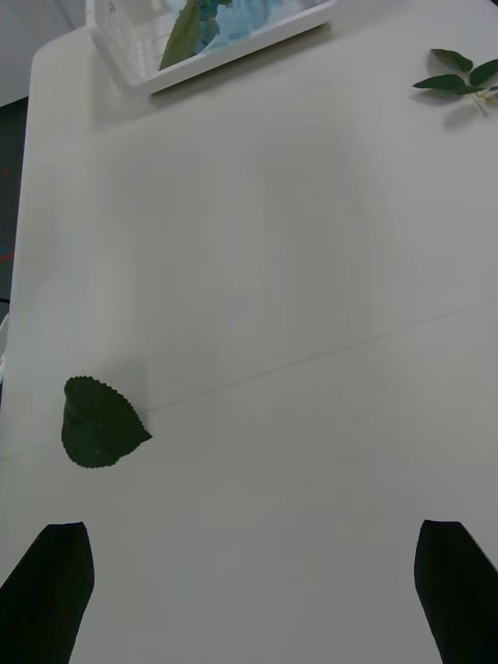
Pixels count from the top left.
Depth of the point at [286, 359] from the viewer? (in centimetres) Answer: Approximately 38.6 centimetres.
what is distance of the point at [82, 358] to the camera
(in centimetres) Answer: 45.3 centimetres, roughly.
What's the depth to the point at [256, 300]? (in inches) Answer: Maybe 16.7 inches.
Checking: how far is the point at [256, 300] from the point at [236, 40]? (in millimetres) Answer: About 420 millimetres.
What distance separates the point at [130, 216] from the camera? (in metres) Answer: It's about 0.538 metres away.
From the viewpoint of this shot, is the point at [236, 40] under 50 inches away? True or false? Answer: true
